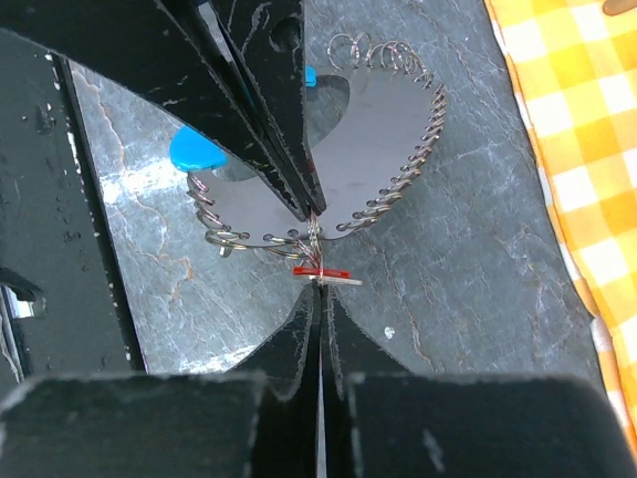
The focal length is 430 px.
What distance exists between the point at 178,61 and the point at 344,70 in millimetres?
205

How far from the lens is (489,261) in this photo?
0.274 meters

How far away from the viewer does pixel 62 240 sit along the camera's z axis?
0.262 m

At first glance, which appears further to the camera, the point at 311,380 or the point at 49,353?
the point at 49,353

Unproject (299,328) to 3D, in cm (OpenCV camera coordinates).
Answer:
(-0.5, 2.2, 10.5)

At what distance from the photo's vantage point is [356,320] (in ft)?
0.882

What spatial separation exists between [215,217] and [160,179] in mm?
109

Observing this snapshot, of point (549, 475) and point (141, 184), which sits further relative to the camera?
point (141, 184)

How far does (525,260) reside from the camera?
0.275 metres

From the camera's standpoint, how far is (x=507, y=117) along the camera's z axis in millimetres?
279

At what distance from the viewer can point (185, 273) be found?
10.46 inches

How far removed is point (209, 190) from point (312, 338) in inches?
4.31

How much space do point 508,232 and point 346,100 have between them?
0.134 meters

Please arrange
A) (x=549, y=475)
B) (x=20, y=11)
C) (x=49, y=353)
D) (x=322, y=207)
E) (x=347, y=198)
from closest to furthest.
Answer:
(x=549, y=475)
(x=20, y=11)
(x=322, y=207)
(x=347, y=198)
(x=49, y=353)

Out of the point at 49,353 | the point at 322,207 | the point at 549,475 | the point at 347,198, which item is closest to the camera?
the point at 549,475

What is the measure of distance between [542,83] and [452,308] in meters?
0.155

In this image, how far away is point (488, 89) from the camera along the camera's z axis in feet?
0.918

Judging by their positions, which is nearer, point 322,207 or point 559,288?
point 322,207

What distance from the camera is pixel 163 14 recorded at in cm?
7.5

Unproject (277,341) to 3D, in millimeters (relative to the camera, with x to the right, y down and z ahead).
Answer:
(-9, 23, 97)

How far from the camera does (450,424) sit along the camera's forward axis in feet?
0.103

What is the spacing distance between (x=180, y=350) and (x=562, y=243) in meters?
0.249

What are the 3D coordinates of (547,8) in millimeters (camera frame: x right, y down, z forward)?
(150, -151, 276)
